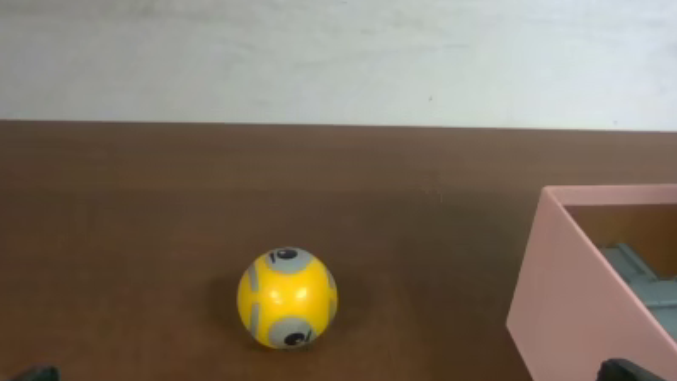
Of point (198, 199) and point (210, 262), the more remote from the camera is point (198, 199).
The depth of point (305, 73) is 23.5 inches.
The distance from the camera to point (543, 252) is 12.0 inches.
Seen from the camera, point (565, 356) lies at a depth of 11.0 inches.
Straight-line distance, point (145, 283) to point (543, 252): 10.1 inches.
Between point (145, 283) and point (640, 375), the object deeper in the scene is point (145, 283).
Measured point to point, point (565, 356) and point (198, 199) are 12.4 inches apart.
